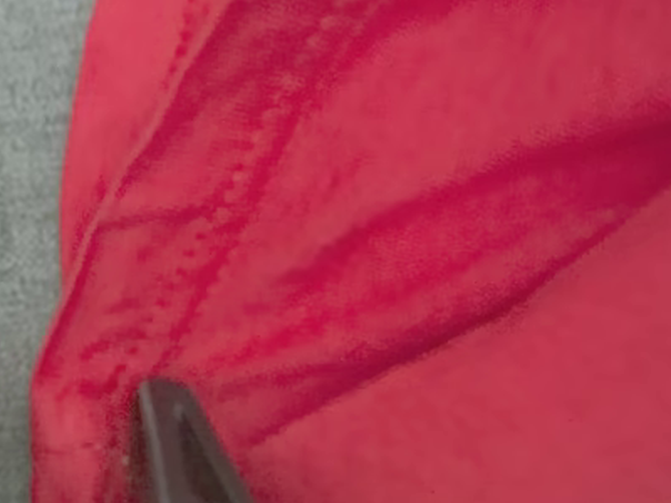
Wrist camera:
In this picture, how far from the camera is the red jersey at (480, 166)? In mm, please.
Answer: 121 millimeters
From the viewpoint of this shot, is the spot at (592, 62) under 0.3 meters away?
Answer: Yep
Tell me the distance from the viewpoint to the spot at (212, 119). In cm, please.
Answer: 11.3 centimeters
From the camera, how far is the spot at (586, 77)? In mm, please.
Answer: 128 millimeters
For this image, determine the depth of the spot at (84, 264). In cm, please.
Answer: 10.4 centimeters
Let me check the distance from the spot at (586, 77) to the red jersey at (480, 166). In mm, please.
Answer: 19 millimeters
